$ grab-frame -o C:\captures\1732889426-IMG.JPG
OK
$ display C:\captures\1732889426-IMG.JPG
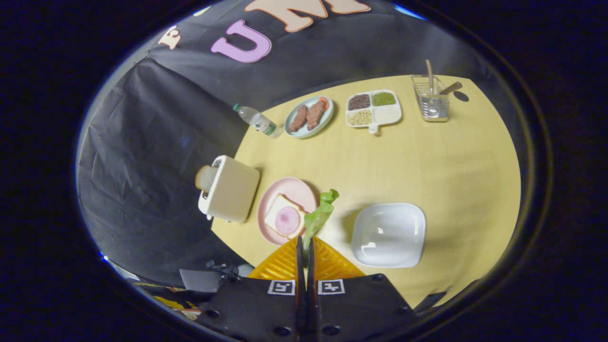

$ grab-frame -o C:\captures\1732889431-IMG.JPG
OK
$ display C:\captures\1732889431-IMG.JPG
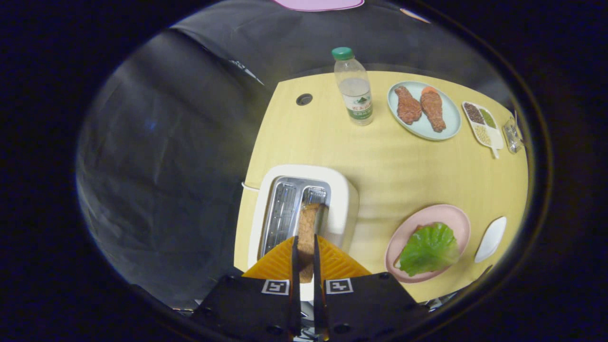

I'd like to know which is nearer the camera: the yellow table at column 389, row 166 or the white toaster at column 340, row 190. the white toaster
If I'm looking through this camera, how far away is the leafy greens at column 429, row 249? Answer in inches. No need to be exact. 8 in
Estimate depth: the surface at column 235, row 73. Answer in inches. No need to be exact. 17 in
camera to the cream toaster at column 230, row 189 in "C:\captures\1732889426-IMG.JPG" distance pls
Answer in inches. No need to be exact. 18 in
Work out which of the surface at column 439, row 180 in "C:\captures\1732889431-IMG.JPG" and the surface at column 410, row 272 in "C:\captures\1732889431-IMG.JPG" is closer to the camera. the surface at column 410, row 272 in "C:\captures\1732889431-IMG.JPG"
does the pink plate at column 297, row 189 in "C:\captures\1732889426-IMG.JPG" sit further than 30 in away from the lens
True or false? false
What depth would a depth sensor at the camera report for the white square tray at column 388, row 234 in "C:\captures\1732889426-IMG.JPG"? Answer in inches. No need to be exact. 10 in
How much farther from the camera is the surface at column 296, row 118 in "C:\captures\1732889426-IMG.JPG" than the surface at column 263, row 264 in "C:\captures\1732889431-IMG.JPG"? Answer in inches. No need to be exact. 18 in
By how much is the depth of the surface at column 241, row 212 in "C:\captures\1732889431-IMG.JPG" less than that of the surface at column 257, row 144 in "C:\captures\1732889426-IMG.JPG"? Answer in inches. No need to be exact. 10 in
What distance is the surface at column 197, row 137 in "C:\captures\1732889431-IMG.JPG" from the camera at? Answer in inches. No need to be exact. 17 in
